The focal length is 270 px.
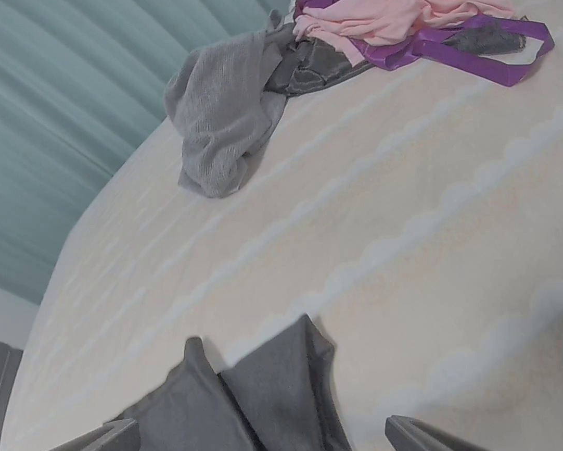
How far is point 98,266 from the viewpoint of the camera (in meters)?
0.492

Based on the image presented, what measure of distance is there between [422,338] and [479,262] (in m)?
0.050

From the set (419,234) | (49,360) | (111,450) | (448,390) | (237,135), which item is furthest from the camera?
(49,360)

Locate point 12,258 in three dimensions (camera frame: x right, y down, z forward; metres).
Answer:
(-2.229, 0.134, 1.608)

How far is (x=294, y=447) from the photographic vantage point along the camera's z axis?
0.107 metres

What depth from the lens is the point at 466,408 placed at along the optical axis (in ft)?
0.279

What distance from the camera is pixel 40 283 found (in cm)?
185.0

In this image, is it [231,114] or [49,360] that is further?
[49,360]

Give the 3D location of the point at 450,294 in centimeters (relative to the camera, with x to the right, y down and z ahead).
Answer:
(8.5, 3.0, 12.1)

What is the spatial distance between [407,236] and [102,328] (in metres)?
0.394

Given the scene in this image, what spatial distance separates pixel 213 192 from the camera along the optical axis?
30.0 centimetres

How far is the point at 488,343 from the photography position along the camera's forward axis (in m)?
0.097

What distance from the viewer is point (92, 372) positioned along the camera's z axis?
0.875ft

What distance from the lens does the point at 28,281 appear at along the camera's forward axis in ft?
5.883

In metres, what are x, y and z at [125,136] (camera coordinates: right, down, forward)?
(-0.870, -0.546, 1.409)

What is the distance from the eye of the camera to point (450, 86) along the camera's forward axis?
21.3 cm

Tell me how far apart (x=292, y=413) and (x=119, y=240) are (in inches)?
19.52

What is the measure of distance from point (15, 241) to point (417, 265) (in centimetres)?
255.3

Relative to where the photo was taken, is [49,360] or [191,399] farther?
[49,360]

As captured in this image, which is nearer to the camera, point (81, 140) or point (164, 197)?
point (164, 197)

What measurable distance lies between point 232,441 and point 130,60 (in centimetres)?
164.0

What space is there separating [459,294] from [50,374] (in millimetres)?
667

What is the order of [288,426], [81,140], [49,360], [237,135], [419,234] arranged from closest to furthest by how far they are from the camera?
1. [288,426]
2. [419,234]
3. [237,135]
4. [49,360]
5. [81,140]
